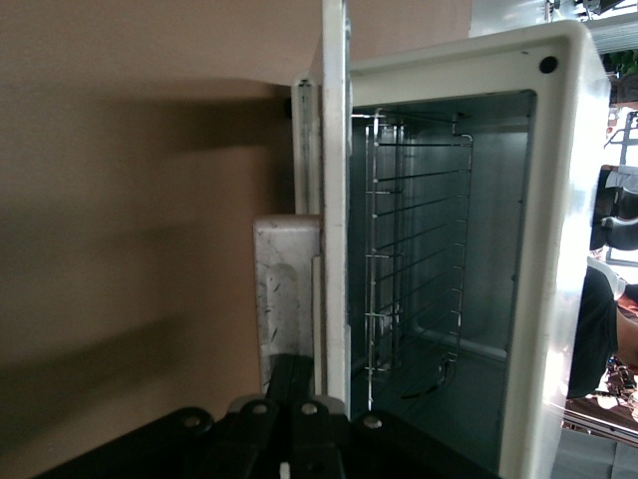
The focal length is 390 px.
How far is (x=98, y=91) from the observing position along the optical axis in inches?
8.03

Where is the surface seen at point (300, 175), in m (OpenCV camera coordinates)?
(-0.017, -0.049, 0.288)

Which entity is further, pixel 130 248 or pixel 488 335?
pixel 488 335

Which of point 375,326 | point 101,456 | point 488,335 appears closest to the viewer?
point 101,456

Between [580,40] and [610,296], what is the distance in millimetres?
1544

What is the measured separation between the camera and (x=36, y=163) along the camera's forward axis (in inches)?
7.33

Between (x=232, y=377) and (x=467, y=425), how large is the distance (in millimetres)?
226

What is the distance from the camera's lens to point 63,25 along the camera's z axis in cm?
18.9

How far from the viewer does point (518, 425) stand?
0.219 meters

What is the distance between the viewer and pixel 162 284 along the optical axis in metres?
0.246

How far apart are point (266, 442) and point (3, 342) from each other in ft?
0.548

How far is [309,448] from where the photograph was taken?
8.4cm

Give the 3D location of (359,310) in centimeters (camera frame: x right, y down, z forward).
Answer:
(3.6, 7.1, 38.5)

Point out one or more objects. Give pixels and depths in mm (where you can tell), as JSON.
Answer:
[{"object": "wire rack", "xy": [418, 259]}, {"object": "oven door", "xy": [335, 200], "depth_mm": 125}, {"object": "pale handle", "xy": [283, 299], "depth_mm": 154}]

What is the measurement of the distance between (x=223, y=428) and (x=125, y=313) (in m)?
0.159

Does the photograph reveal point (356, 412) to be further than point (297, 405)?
Yes

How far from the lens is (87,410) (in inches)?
8.60

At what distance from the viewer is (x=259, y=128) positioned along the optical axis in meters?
0.295
